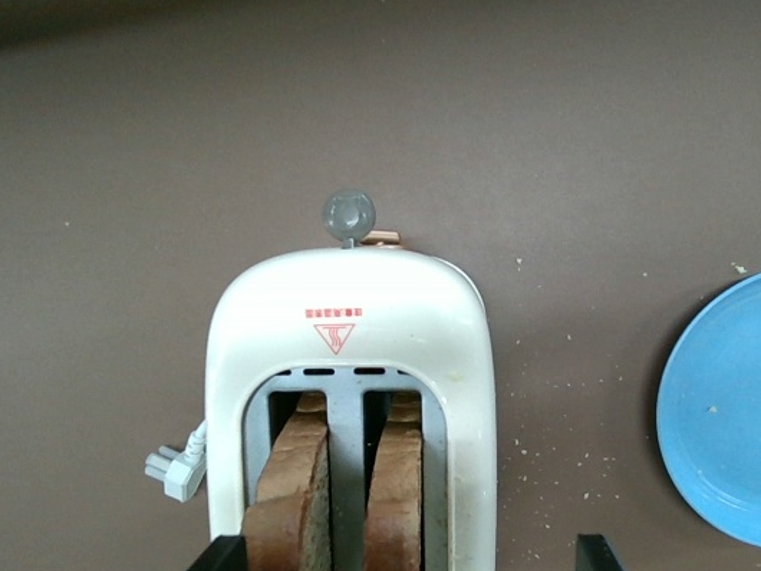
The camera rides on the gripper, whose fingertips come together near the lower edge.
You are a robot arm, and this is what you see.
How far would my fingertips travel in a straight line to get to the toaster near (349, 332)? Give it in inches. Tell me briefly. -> It measures 3.9 inches.
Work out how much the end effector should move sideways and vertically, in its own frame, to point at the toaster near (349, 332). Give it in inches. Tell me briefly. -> Move the gripper 1.2 inches left and 2.3 inches up.
